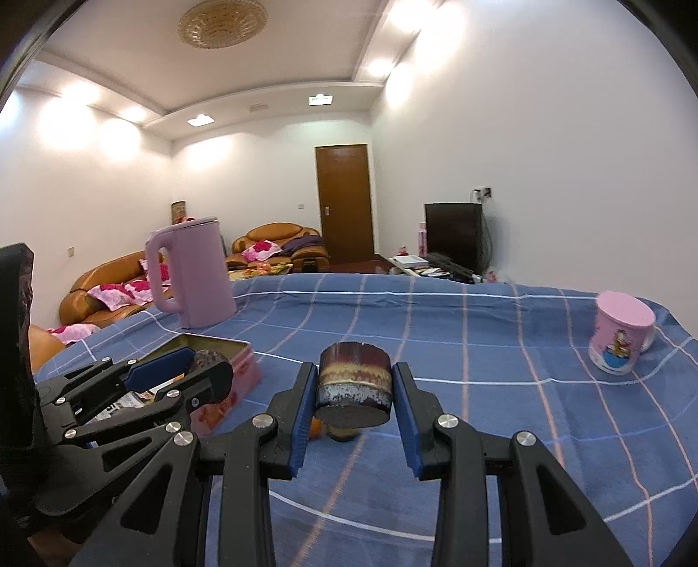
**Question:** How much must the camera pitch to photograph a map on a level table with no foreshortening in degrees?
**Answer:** 74

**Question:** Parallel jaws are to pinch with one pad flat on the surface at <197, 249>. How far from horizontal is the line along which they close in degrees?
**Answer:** 1

